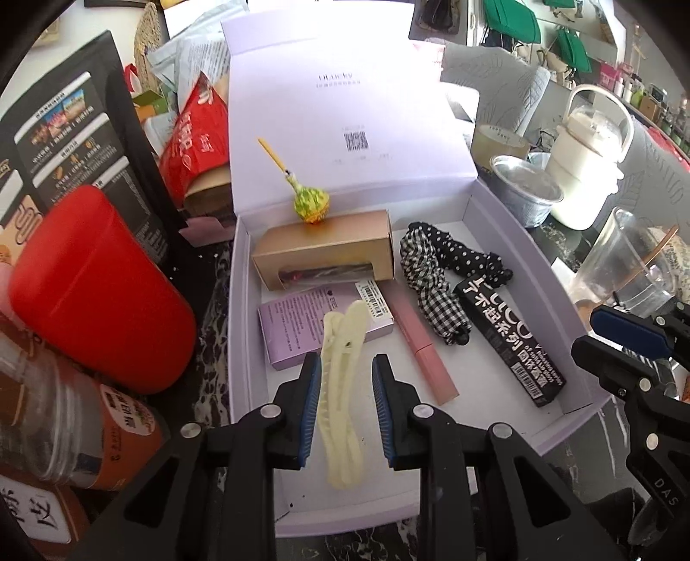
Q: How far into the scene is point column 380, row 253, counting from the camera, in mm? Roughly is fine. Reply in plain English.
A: 171 millimetres, roughly.
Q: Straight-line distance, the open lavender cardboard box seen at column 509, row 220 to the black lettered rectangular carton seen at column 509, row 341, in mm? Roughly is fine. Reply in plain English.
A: approx 100 millimetres
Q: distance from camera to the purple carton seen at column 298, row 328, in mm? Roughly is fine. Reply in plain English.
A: The camera is 181 millimetres from the purple carton seen at column 298, row 328.
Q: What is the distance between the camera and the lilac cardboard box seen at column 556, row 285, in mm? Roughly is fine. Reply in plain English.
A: Looks like 145 millimetres.
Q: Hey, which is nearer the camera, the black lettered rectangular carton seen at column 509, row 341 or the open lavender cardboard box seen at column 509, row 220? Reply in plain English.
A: The black lettered rectangular carton is closer to the camera.
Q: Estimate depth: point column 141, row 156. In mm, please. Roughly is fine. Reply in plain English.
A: The camera is 161 millimetres from point column 141, row 156.
